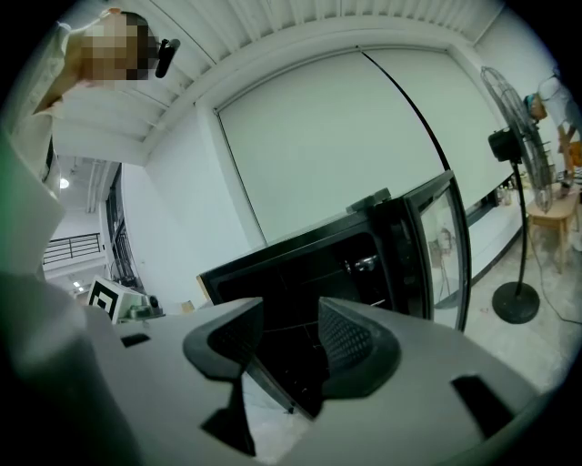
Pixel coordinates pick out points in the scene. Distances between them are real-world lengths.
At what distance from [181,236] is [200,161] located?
73.1 cm

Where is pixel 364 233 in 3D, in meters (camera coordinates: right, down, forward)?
(0.116, 0.006, 0.198)

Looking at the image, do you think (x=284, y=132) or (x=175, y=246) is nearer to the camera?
(x=284, y=132)

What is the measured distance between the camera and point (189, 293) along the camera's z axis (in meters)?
1.21

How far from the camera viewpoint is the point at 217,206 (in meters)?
0.99

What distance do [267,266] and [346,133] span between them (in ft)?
3.74

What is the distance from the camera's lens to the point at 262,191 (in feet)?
3.56

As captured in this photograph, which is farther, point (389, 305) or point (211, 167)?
point (211, 167)

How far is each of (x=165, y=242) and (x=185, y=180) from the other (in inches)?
30.11

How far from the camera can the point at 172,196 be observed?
3.704ft

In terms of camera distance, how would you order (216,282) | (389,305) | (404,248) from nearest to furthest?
(404,248) → (389,305) → (216,282)

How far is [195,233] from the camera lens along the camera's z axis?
1.08 metres

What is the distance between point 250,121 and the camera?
3.433 feet

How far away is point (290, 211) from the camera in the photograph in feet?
3.45

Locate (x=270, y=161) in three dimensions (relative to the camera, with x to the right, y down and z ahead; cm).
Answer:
(-15.9, -55.4, 104.3)

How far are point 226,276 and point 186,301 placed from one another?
63.53 inches

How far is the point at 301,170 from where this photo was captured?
1.00 meters

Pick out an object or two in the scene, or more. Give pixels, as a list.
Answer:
- shelf [292,319]
